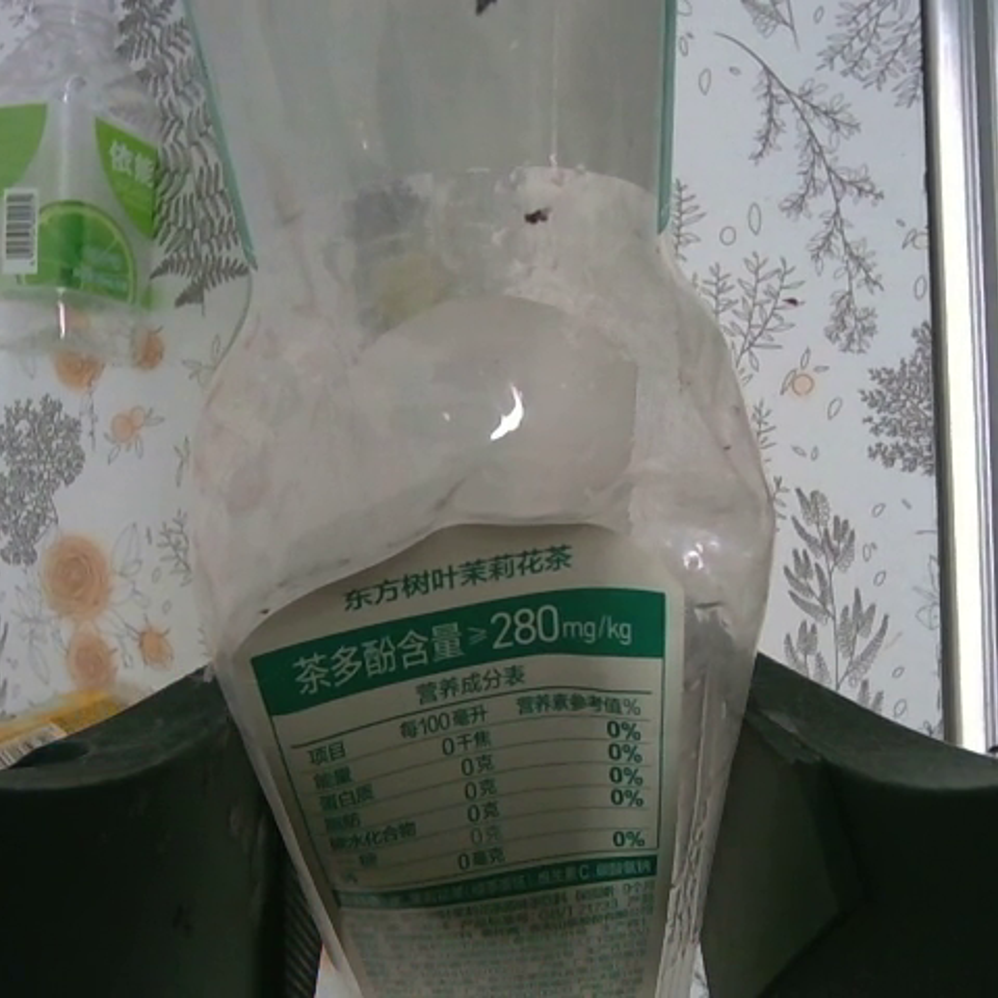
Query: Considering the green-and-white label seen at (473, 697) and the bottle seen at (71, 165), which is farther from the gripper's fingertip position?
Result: the bottle
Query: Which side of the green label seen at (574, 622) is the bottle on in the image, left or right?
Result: left
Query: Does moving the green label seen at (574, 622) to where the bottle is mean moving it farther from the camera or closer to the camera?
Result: farther
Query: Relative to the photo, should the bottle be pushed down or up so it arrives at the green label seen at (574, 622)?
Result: down
